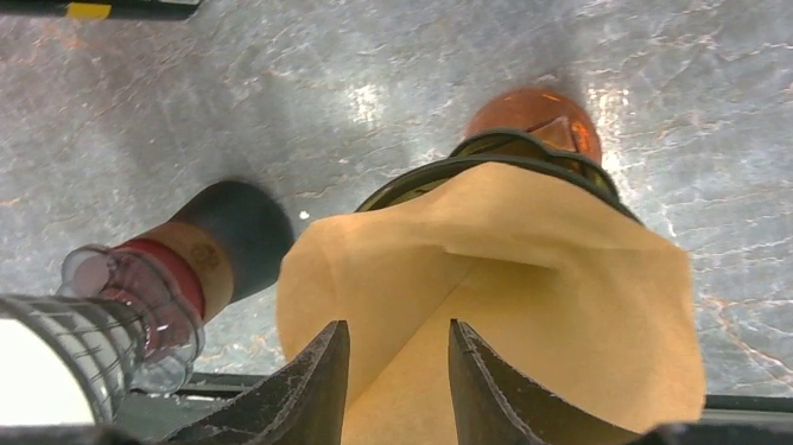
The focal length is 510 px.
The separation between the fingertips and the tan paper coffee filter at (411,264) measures 2 centimeters.
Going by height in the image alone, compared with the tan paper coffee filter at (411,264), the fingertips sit lower.
